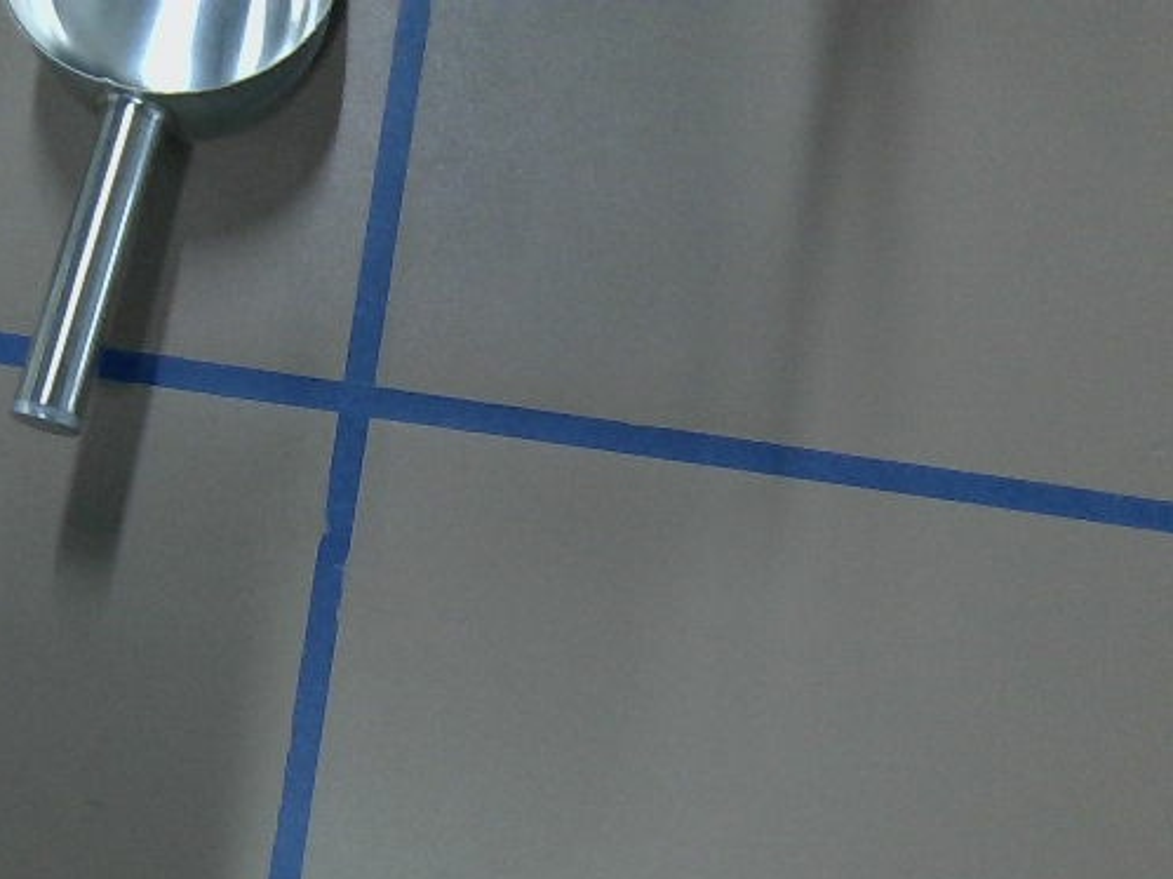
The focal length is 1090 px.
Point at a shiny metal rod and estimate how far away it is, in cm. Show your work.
Pixel: (64, 346)
Edges: (43, 429), (140, 100)
Size in pixels = √((140 - 43)² + (429 - 100)²) = 343 px
Actual size ≈ 9.8 cm
Depth = focal length · actual size / size in pixels = 1090 · 9.8 / 343 = 31.1 cm
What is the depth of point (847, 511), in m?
0.349
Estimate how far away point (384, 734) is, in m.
0.344
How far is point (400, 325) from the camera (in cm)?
34.8
